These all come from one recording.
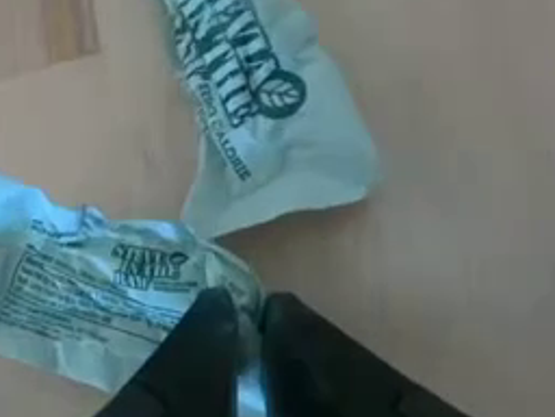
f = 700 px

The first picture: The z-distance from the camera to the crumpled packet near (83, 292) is 11 cm.
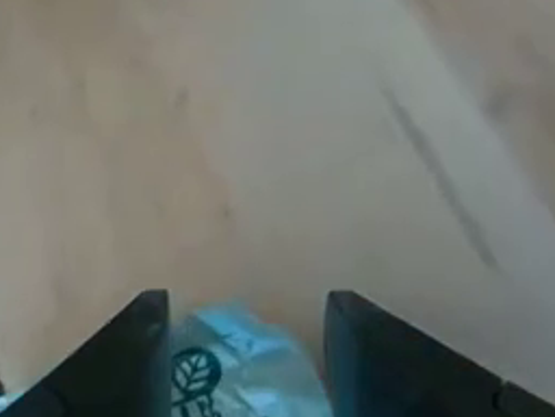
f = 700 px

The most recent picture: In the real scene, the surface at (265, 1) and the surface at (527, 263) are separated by 6 cm, point to point.
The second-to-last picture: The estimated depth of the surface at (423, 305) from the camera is 11 cm.
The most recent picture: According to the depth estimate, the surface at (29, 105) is 13 cm from the camera.
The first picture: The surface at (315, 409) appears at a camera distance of 7 cm.
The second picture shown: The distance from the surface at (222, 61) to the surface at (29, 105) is 4 cm.
